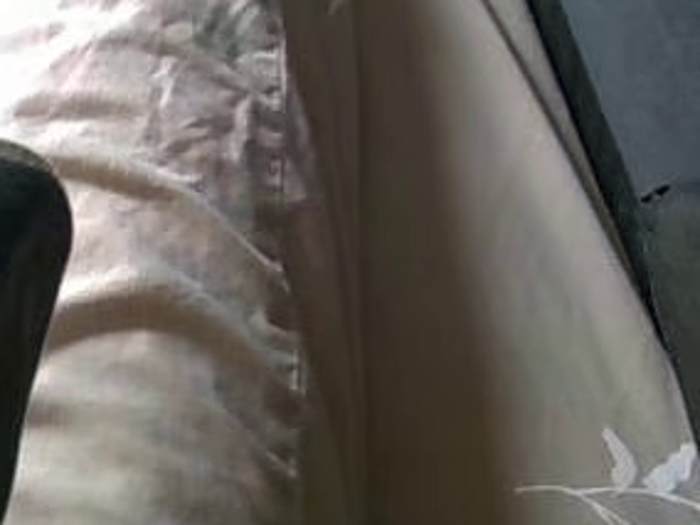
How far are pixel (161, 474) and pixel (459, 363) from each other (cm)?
18.5
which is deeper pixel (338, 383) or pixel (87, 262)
pixel (338, 383)
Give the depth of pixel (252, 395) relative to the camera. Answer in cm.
25.9
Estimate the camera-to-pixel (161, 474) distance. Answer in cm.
23.0
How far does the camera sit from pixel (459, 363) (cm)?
39.4
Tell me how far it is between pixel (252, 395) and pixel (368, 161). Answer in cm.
20.5
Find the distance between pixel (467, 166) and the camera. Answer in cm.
45.3
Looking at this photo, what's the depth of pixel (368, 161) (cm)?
44.6
